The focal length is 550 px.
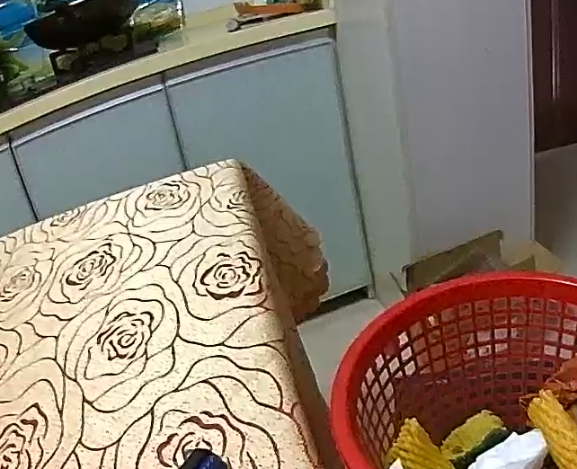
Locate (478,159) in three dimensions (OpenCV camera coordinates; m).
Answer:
(0.384, -0.160, 1.088)

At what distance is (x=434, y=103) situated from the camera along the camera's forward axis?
3.325 feet

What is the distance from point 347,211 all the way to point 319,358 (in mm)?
369

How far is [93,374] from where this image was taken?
1.191ft

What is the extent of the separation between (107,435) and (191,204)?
315 mm

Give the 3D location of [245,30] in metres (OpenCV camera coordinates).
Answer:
(-0.111, -0.433, 1.134)

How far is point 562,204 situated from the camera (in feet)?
5.654

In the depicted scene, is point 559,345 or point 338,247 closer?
point 559,345

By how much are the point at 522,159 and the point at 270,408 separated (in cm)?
100.4

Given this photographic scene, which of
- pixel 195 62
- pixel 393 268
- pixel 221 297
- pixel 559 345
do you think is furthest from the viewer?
pixel 393 268

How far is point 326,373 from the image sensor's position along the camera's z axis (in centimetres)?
129.2

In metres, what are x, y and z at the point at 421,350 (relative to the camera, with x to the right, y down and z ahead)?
(0.088, 0.077, 0.355)

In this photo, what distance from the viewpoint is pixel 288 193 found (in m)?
1.304

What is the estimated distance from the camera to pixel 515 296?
348 millimetres

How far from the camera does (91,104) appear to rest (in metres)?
1.107

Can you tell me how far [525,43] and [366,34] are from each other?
321 millimetres

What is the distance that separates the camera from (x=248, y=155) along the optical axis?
1.241 m

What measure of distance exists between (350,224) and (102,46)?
0.803 meters

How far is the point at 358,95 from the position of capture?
1.153 m

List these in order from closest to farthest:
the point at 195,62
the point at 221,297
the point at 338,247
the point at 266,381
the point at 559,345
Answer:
the point at 266,381 → the point at 559,345 → the point at 221,297 → the point at 195,62 → the point at 338,247

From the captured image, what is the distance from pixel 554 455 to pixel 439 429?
0.433 feet

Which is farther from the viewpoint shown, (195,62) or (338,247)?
(338,247)

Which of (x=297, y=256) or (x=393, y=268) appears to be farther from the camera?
(x=393, y=268)
